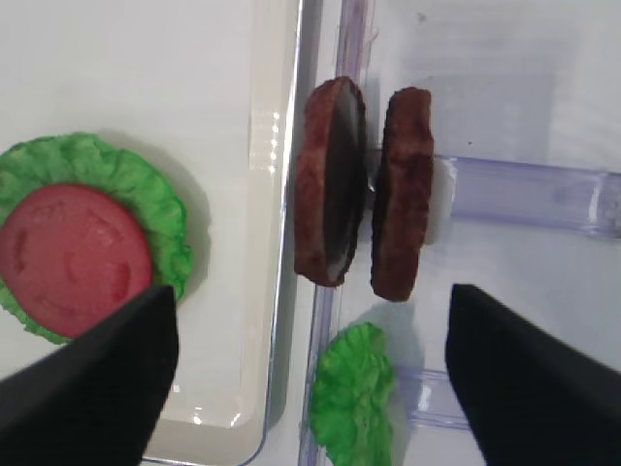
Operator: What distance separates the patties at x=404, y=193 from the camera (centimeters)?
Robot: 16.7
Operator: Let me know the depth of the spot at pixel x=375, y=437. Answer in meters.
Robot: 0.215
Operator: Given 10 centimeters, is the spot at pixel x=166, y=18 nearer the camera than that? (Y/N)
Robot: N.
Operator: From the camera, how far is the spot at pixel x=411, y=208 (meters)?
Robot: 0.167
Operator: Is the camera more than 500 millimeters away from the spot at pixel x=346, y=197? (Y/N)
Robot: N.
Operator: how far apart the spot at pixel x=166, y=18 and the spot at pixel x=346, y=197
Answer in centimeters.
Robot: 13.9
